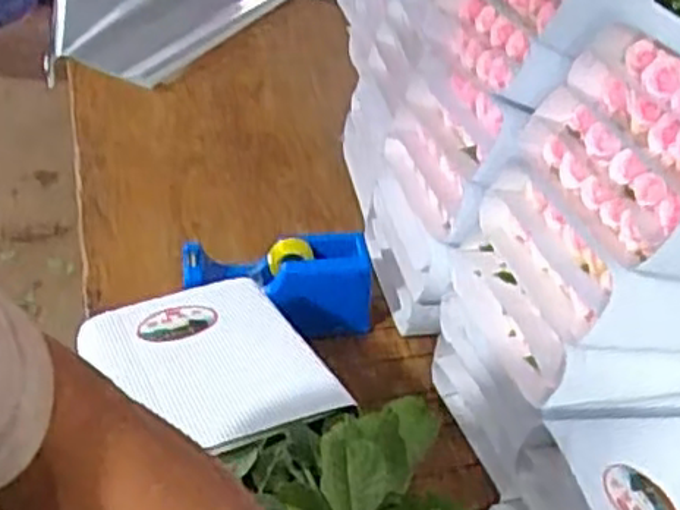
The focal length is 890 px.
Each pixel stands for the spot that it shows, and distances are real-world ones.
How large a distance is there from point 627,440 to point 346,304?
1.108ft

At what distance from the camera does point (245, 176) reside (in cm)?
120.0

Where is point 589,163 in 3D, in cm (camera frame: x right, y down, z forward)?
(20.0, -7.3, 70.7)

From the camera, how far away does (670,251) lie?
624 mm

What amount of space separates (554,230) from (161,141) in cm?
67.6

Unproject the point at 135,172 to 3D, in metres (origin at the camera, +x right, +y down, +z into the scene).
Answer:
(-0.285, -0.115, 1.241)

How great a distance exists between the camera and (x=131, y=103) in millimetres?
1269

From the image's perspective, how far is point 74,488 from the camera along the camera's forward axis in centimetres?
37.1

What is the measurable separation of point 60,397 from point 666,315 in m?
0.473

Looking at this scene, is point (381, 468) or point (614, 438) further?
point (614, 438)

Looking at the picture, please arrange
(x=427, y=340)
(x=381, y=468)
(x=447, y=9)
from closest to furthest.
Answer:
1. (x=381, y=468)
2. (x=447, y=9)
3. (x=427, y=340)

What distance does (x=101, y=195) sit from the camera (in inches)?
48.24

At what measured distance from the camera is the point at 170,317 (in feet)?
2.486

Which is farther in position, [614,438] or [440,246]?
[440,246]

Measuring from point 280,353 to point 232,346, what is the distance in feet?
0.140

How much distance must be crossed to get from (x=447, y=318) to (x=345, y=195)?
341mm

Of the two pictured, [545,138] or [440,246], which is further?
[440,246]

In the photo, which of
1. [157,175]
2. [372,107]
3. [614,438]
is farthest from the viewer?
[157,175]

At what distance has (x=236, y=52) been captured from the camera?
1.285m

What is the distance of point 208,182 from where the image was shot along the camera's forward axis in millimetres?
1198

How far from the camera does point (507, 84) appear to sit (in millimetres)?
768

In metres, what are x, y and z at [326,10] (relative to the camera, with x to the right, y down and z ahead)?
(-0.021, -0.377, 1.370)

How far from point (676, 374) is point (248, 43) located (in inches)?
32.08
